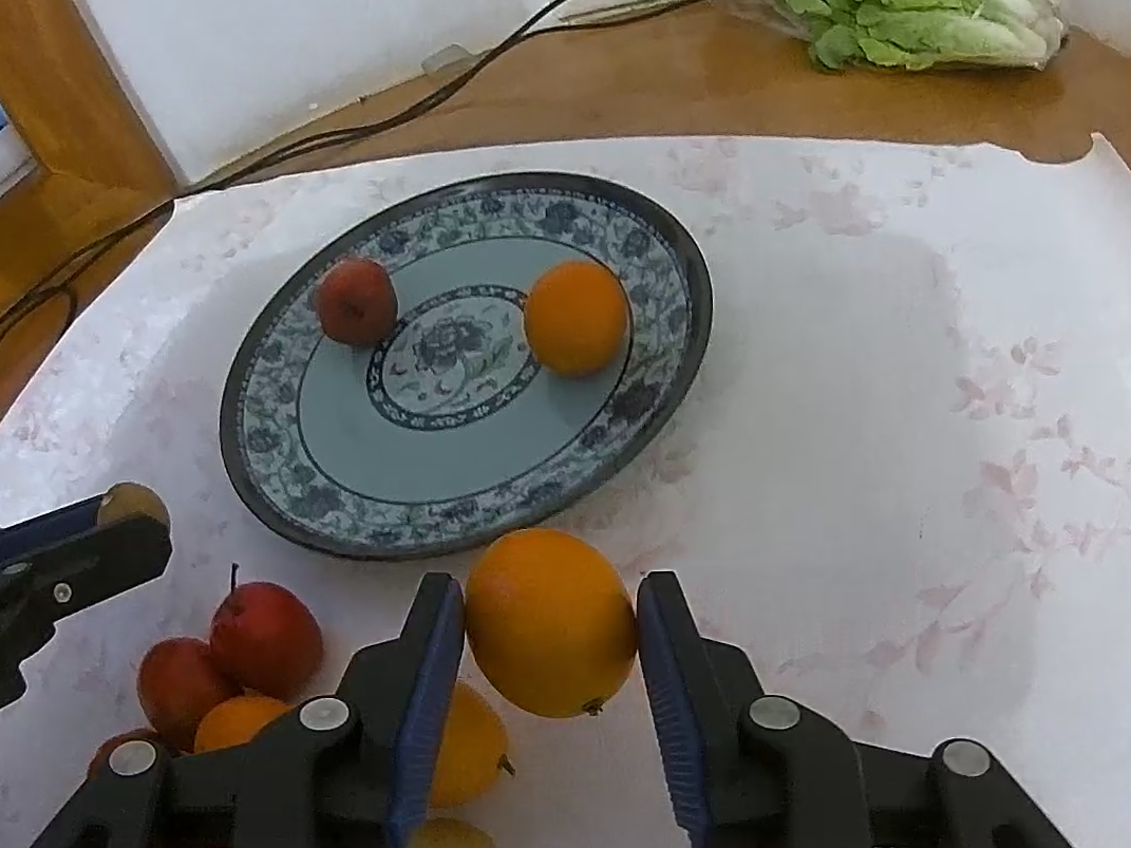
- To slide the white floral cloth at (960,470) away from the centre of the photo, which side of it should you push on, right or left?
= left
- To hide the part of the white floral cloth at (960,470), which half of the photo should you cover, the left or right?
= right
